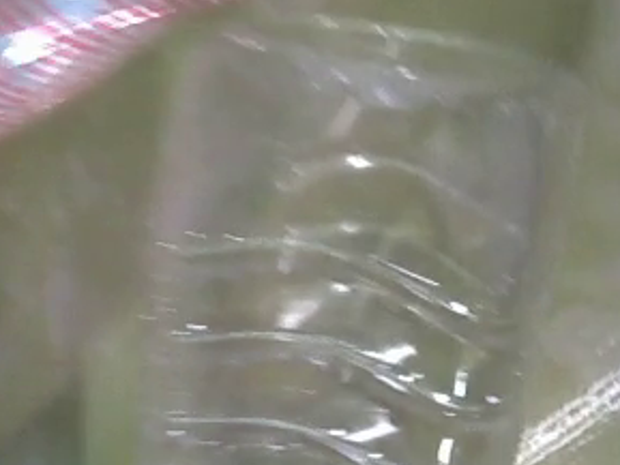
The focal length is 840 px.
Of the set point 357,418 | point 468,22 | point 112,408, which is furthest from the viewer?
point 112,408

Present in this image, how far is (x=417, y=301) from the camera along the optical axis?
0.558ft

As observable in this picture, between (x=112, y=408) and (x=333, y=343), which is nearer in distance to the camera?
(x=333, y=343)

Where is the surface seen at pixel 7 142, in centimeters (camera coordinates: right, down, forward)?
(-6.9, -2.0, 18.9)

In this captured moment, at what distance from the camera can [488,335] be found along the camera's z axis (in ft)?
0.55

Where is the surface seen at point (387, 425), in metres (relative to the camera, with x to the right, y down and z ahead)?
(0.016, 0.041, 0.177)

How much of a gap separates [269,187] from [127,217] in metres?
0.04

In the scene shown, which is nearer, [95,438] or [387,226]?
[387,226]

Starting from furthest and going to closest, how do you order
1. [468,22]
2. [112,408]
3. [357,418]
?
[112,408] → [357,418] → [468,22]

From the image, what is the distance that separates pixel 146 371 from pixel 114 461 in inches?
1.12

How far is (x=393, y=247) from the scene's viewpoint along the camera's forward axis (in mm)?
168

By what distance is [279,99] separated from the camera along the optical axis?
0.17 meters

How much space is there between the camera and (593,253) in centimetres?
15.7

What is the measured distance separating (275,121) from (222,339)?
0.05m

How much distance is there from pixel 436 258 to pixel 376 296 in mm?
15

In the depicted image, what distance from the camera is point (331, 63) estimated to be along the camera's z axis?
16.2 cm

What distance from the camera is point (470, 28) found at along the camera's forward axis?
15.2cm

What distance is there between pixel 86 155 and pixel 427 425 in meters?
0.09

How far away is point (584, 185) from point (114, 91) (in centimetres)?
9.7

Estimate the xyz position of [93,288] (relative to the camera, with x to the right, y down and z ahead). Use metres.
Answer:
(-0.050, 0.013, 0.193)

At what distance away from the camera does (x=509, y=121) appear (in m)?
0.15

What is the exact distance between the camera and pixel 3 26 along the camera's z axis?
12.3 cm
